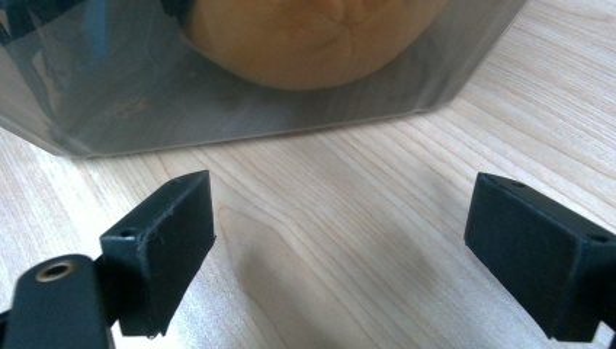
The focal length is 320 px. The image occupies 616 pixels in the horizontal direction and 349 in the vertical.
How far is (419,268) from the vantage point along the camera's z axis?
0.113 meters

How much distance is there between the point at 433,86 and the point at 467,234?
6.0 centimetres

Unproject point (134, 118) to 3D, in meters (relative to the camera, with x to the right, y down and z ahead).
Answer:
(-0.054, -0.017, 0.098)

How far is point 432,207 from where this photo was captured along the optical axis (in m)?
0.124

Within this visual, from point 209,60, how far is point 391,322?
0.336ft

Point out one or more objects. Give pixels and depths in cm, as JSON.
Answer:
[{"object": "box", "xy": [240, 93], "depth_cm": 11.2}]

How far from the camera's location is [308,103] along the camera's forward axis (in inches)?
4.86

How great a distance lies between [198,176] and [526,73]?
164 mm

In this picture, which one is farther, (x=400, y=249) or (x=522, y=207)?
(x=400, y=249)

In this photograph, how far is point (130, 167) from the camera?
135 mm

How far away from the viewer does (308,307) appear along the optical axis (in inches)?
4.23

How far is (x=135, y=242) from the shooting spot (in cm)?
6.0

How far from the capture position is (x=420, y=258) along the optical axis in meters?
0.114

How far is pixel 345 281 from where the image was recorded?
4.38 inches

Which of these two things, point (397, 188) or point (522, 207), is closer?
point (522, 207)

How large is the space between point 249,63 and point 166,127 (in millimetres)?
36

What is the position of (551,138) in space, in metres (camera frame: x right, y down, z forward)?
(0.107, -0.015, 0.138)

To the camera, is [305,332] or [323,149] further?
[323,149]
